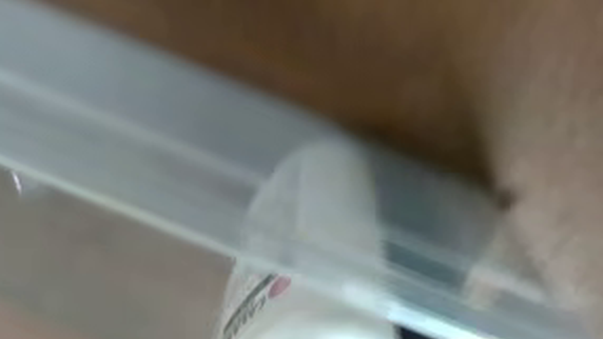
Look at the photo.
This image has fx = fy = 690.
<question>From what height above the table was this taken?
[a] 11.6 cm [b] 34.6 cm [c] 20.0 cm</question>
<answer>[c] 20.0 cm</answer>
